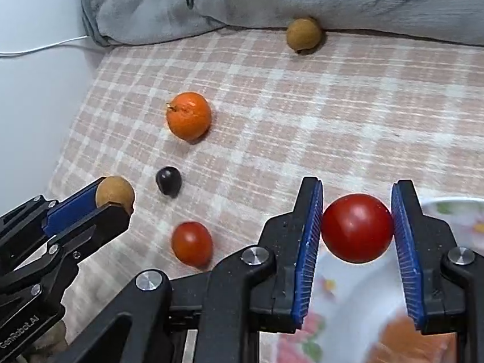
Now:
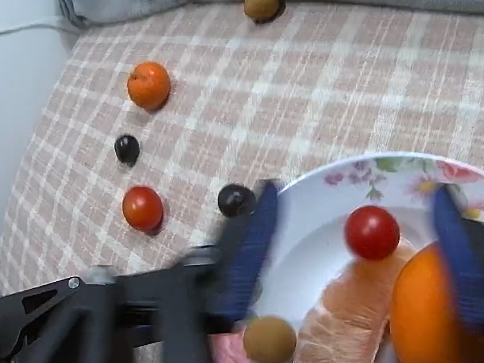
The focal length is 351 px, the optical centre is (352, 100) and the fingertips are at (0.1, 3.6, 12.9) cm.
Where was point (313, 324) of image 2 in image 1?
[374, 359]
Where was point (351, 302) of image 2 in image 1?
[408, 337]
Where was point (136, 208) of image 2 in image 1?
[187, 244]
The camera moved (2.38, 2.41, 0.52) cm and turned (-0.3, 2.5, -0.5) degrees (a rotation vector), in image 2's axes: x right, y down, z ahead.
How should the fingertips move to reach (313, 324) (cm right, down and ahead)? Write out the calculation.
In image 1: (374, 359)
Lens distortion: too large to triangulate
Depth ≈ 13.5 cm
Right of the camera ≈ -1.8 cm
Down from the camera ≈ 10.2 cm
Offset = (right, down, depth) - fingertips = (-1.8, 10.2, 13.5) - (0.1, 3.6, 12.9) = (-1.9, 6.6, 0.6) cm
Is that point where the fingertips would close? no
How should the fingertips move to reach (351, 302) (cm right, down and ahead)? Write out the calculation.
In image 1: (408, 337)
Lens distortion: too large to triangulate
Depth ≈ 13.9 cm
Right of the camera ≈ -0.1 cm
Down from the camera ≈ 9.1 cm
Offset = (right, down, depth) - fingertips = (-0.1, 9.1, 13.9) - (0.1, 3.6, 12.9) = (-0.2, 5.5, 1.0) cm
Is that point where the fingertips would close? no
